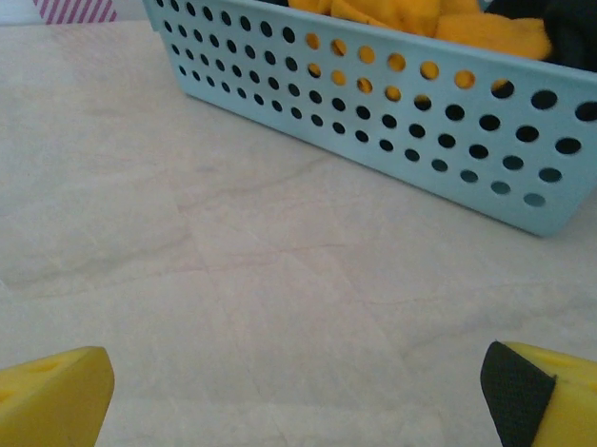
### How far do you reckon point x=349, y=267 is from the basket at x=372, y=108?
8.2 cm.

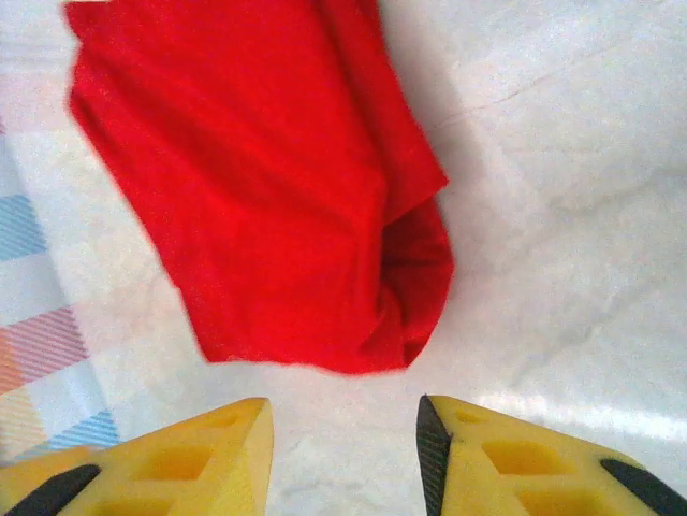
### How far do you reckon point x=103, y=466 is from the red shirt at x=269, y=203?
13.0 cm.

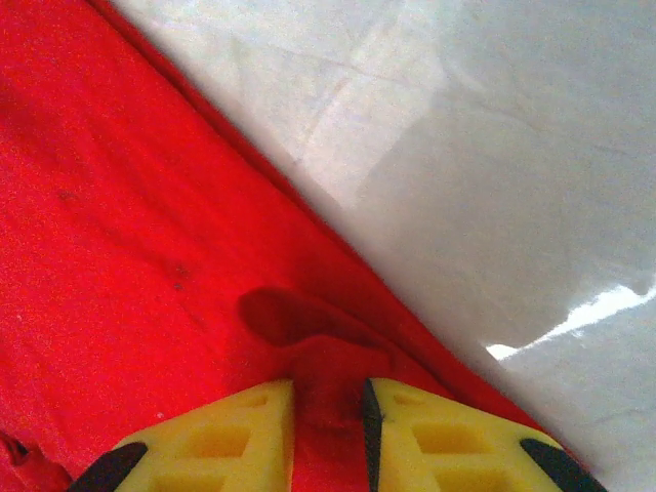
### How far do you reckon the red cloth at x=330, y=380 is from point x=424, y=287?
3.0 cm.

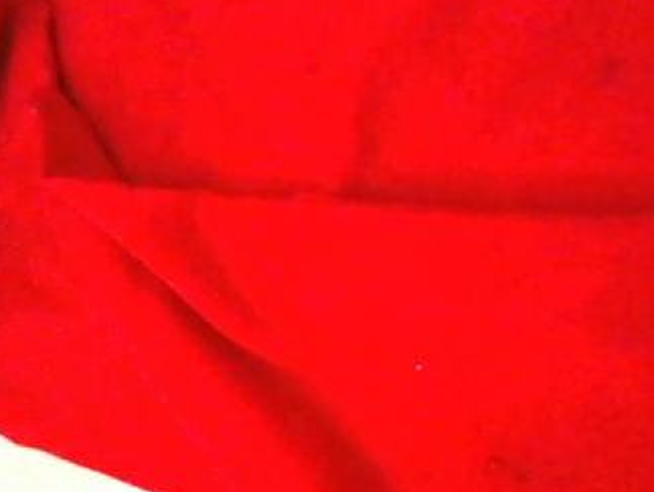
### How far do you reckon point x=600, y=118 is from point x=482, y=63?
2.9 cm.

